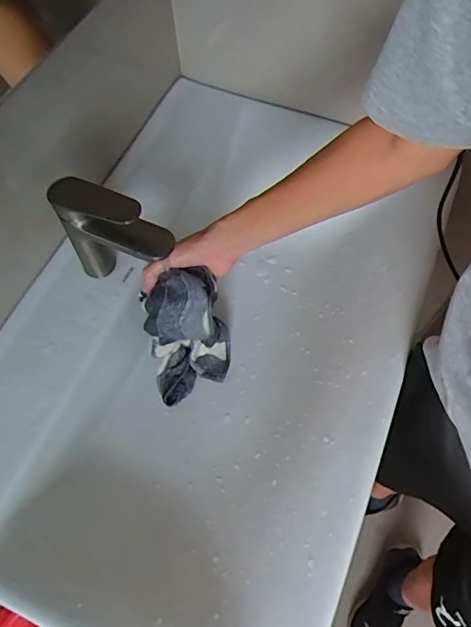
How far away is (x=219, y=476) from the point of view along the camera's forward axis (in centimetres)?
64.5

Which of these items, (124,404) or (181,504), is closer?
(181,504)

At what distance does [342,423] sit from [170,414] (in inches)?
10.28

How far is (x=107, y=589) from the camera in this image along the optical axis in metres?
0.524

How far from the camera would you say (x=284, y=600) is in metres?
0.501

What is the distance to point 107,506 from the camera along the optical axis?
60.4 cm

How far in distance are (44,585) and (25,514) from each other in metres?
0.084

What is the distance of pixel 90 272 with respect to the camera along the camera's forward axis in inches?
25.89

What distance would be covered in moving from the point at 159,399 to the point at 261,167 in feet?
1.428

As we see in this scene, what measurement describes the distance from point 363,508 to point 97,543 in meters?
0.317

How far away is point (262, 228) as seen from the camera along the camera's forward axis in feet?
1.852

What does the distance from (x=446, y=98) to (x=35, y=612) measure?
606mm

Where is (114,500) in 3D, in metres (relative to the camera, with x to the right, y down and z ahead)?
(-0.157, 0.244, 0.611)

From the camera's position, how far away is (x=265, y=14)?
28.65 inches

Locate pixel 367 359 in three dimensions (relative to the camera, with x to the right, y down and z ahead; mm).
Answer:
(174, 61, 623)

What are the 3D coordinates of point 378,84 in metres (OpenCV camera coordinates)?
(0.118, -0.189, 0.389)

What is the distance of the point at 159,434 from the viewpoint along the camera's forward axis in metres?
0.689

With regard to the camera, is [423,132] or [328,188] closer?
[423,132]

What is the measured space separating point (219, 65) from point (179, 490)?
0.802 meters

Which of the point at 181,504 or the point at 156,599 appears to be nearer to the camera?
the point at 156,599

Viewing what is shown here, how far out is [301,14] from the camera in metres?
0.790

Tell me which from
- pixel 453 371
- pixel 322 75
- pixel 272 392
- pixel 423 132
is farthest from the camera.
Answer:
pixel 322 75

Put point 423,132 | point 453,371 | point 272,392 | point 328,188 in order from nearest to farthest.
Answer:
point 423,132 → point 453,371 → point 328,188 → point 272,392
